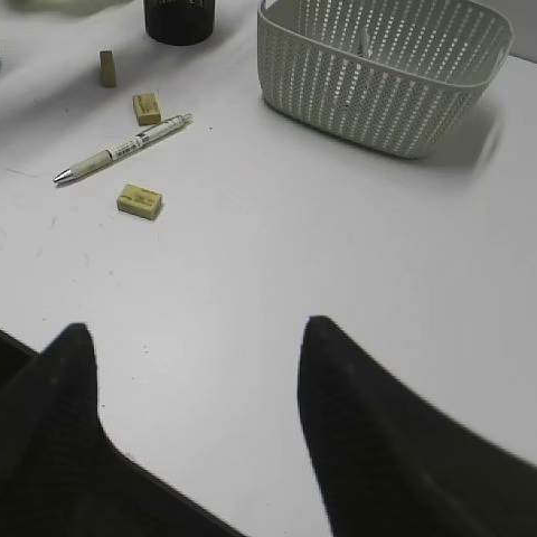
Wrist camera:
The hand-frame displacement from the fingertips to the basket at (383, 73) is 15.1 cm to the right, 1.8 cm up and 35.0 cm forward.
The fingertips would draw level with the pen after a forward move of 37.6 cm.
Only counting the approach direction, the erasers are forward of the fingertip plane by 31.7 cm.
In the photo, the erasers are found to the left of the gripper.
